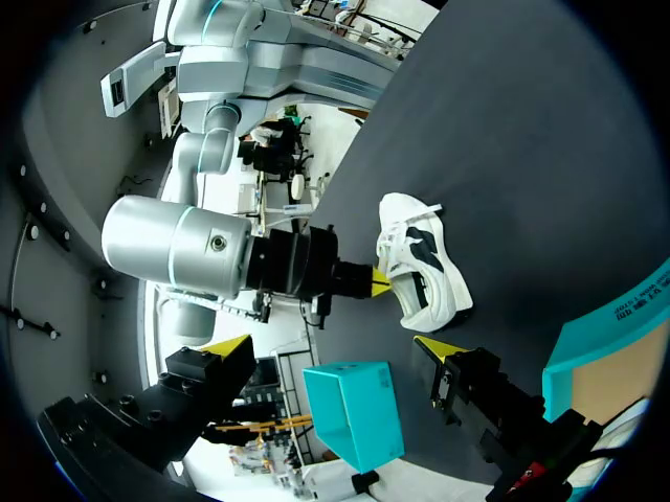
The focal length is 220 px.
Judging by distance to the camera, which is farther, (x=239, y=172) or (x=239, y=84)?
(x=239, y=172)

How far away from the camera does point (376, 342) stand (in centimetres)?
56.3

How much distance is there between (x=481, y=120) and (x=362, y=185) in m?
0.395

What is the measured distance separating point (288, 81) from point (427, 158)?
57.1 cm

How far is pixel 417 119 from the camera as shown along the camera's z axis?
393mm

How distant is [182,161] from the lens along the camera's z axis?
47.2 centimetres

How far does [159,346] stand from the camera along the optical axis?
2.286 m

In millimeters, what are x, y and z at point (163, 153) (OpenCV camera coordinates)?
(-3347, -2046, 3057)

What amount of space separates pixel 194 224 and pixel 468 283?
39.6 cm

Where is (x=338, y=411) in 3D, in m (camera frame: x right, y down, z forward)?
(0.022, 0.617, 0.724)

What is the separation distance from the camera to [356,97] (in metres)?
0.752

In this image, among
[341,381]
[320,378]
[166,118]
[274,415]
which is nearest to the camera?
[341,381]

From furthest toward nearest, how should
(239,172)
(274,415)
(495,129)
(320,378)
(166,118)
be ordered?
(239,172)
(166,118)
(274,415)
(320,378)
(495,129)

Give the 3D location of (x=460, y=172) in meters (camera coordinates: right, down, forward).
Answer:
(0.222, -0.148, 0.320)

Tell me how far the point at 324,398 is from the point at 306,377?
0.394 feet

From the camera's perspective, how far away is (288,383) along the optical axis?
2.838 m

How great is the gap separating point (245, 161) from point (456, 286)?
3446mm

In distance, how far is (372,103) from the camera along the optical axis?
0.784 m

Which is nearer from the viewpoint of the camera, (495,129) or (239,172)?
(495,129)

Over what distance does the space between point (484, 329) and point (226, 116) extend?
0.884 metres

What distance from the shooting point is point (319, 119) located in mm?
3109

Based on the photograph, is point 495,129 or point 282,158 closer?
point 495,129

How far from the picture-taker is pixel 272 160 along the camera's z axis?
10.228ft
